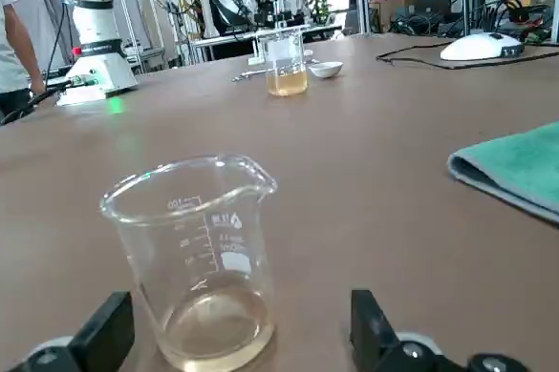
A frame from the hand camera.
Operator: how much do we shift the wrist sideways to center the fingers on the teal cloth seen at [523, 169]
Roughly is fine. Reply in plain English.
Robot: The side offset from the fingertips to the teal cloth works out to 171 mm to the right.
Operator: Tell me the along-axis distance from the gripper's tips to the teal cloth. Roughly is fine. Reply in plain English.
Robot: Counting only the direction the gripper points, the teal cloth is ahead of the jaw tips by 83 mm.
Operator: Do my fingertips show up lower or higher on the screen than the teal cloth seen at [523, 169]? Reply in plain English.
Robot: The fingertips are lower in the picture.
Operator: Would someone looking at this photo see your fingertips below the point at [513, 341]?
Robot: No.
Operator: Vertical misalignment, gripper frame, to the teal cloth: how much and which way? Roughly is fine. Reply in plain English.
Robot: Viewed through the wrist-mounted camera, the teal cloth is displaced vertically from the gripper's boresight by 41 mm up.
